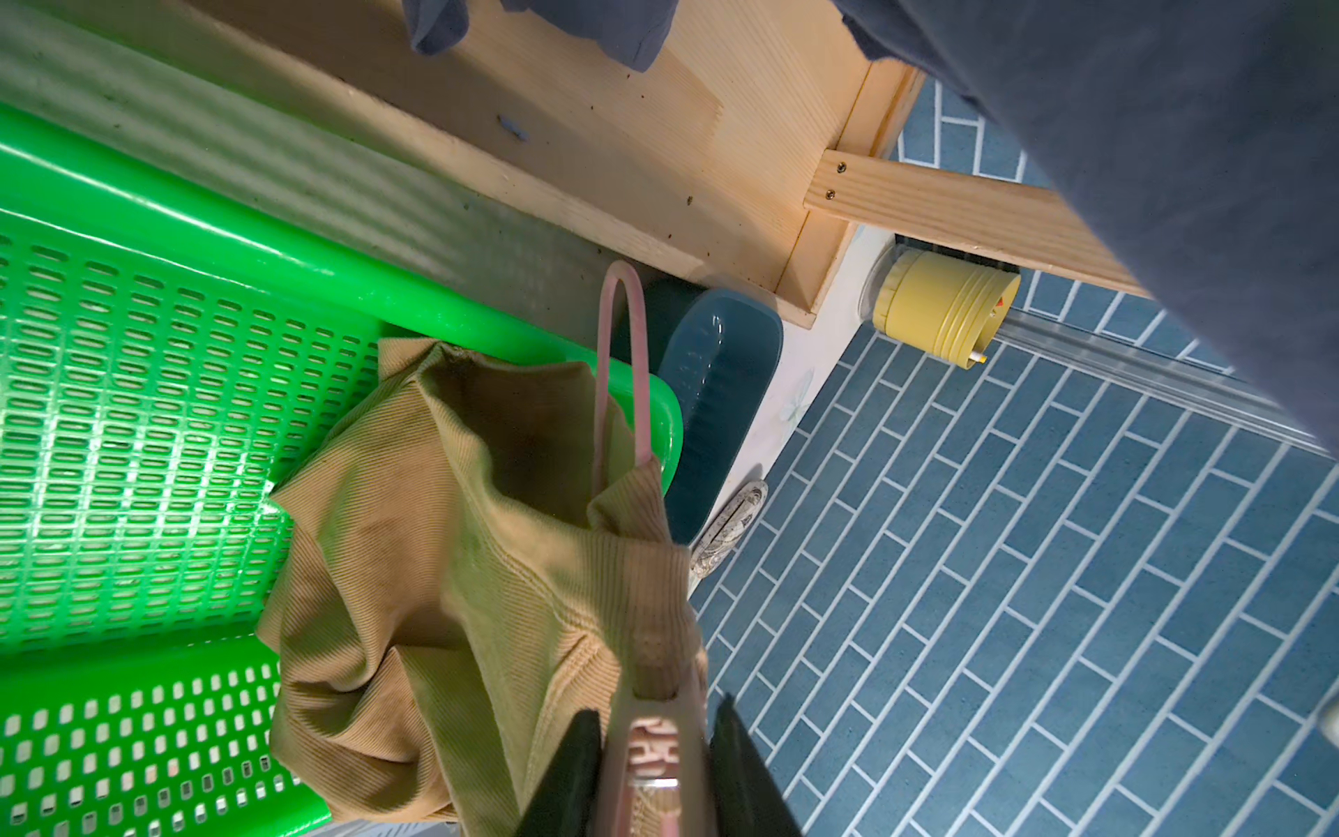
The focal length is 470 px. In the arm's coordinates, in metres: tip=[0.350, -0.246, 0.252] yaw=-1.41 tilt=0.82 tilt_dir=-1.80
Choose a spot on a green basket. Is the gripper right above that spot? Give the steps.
Green basket: at (192, 326)
Where the gripper would land: (620, 675)
Gap right in the image ≈ -0.037 m
Gap up in the image ≈ 0.006 m
Image right, in the arm's axes = (cos(yaw), sin(yaw)) = (cos(-1.41), sin(-1.41)) = (0.160, -0.987)
Image up, in the arm's axes = (-sin(yaw), cos(yaw)) = (0.987, 0.160)
Move = gap right × image right + gap up × image up = -0.037 × (0.160, -0.987) + 0.006 × (0.987, 0.160) = (0.000, 0.037) m
Target = tip + move = (0.350, -0.246) + (0.000, 0.037) = (0.350, -0.209) m
Length of the move = √(0.000² + 0.037²) = 0.037 m
Lined up (within 0.02 m)? 0.037 ≥ 0.02, so no
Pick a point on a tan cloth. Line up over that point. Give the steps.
Tan cloth: at (411, 722)
Where the gripper would land: (620, 675)
Gap right in the image ≈ -0.052 m
Gap up in the image ≈ -0.160 m
Image right, in the arm's axes = (cos(yaw), sin(yaw)) = (cos(-1.41), sin(-1.41)) = (0.160, -0.987)
Image up, in the arm's axes = (-sin(yaw), cos(yaw)) = (0.987, 0.160)
Move = gap right × image right + gap up × image up = -0.052 × (0.160, -0.987) + (-0.160) × (0.987, 0.160) = (-0.166, 0.026) m
Target = tip + move = (0.350, -0.246) + (-0.166, 0.026) = (0.184, -0.220) m
Length of the move = √((-0.166)² + 0.026²) = 0.168 m
Lined up before moving (within 0.02 m)? 0.168 ≥ 0.02, so no
